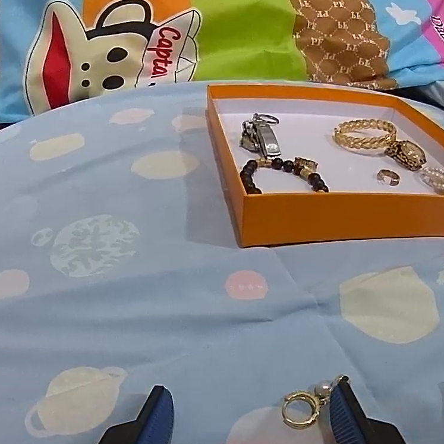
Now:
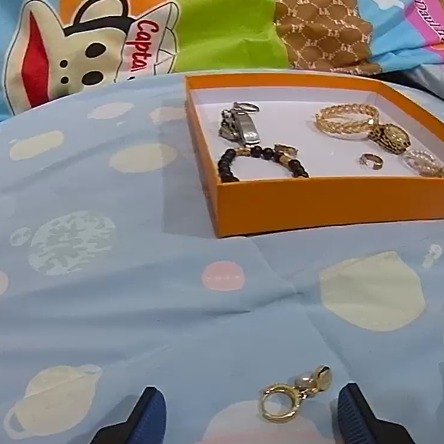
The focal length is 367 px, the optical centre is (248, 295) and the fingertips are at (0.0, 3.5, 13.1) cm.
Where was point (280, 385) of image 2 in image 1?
[301, 393]
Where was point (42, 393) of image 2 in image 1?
[64, 392]
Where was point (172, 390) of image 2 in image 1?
[193, 393]
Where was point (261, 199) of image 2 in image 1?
[283, 211]
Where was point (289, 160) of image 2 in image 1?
[309, 174]
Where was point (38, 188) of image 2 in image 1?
[59, 190]
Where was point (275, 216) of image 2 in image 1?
[296, 228]
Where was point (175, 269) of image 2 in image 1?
[198, 277]
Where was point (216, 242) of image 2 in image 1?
[238, 251]
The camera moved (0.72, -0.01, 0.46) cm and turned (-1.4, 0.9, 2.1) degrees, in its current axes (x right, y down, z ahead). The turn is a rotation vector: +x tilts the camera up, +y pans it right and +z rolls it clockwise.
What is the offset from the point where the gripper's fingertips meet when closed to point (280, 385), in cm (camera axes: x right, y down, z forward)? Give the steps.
Match in image 1: (301, 393)
Lens distortion: small
Corrected for the turn = (301, 393) rotated by (1.4, -0.9, -2.1) degrees = (298, 381)
Shift in x = 298 - 280 = 18 px
Pixels from centre = 298 - 248 = 50 px
Depth = (focal length * move right - pixels from centre * move ahead) / shift = (367 * 0.72 - 50 * 0.46) / 18 = (264.24 - 23) / 18 = 241.24 / 18 = 13.4 cm
Right of the camera = (x - centre x) * depth / focal length = (280 - 248) * 13.4 / 367 = 1.2 cm
Down from the camera = (y - centre y) * depth / focal length = (385 - 295) * 13.4 / 367 = 3.3 cm
From the fingertips = (right, down, depth) - fingertips = (1.2, 3.3, 13.4) - (0.0, 3.5, 13.1) = (1.2, -0.2, 0.3) cm
Would the fingertips close on that exact spot? yes
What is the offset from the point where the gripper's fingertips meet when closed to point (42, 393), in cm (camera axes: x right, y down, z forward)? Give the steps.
Match in image 1: (64, 392)
Lens distortion: too large to triangulate
Depth by eye: about 12.3 cm
Right of the camera: about -8.0 cm
Down from the camera: about 3.8 cm
From the fingertips = (right, down, depth) - fingertips = (-8.0, 3.8, 12.3) - (0.0, 3.5, 13.1) = (-8.0, 0.3, -0.8) cm
Would the fingertips close on that exact spot? no
